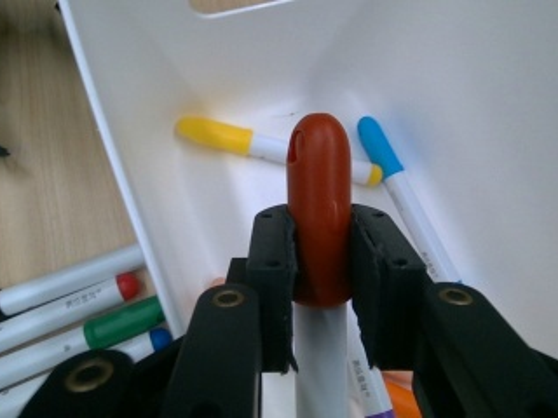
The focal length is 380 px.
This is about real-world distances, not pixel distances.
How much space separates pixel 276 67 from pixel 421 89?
0.092m

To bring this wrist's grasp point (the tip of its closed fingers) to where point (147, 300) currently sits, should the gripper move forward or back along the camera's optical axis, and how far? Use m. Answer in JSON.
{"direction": "forward", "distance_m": 0.098}

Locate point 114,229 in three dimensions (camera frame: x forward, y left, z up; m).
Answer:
(0.233, 0.100, -0.012)

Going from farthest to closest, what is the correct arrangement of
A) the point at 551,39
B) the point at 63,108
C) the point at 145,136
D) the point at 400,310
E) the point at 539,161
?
the point at 63,108 > the point at 145,136 > the point at 539,161 > the point at 551,39 > the point at 400,310

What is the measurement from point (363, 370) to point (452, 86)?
0.545 feet

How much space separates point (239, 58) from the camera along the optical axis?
218mm

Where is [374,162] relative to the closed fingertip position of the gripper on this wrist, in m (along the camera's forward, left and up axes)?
(0.149, -0.055, 0.039)

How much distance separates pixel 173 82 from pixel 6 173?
0.394 ft

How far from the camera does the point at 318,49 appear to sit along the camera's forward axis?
0.792 ft

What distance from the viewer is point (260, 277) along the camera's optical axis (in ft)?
0.241

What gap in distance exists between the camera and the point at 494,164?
208 mm

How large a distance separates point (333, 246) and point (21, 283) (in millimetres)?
188

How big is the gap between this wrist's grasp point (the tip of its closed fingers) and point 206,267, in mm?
132

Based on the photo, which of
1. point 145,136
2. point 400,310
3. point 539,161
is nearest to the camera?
point 400,310

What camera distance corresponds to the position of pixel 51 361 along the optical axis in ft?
0.640

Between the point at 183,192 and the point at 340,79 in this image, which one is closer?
the point at 183,192

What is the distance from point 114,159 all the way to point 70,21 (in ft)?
0.139

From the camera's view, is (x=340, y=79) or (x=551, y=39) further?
(x=340, y=79)

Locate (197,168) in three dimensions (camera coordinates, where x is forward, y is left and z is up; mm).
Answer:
(246, 52, 26)

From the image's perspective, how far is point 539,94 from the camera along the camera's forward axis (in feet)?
0.567

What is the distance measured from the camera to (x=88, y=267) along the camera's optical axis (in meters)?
0.210

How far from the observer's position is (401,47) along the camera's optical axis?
22.9 centimetres

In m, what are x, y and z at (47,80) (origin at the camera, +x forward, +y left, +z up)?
(0.256, 0.155, 0.086)

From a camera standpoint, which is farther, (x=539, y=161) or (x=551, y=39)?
(x=539, y=161)

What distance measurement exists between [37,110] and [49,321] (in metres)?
0.138

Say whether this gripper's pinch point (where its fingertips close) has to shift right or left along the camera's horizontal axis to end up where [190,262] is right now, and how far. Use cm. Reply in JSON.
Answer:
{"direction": "left", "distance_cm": 6.3}

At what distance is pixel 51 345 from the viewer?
196 mm
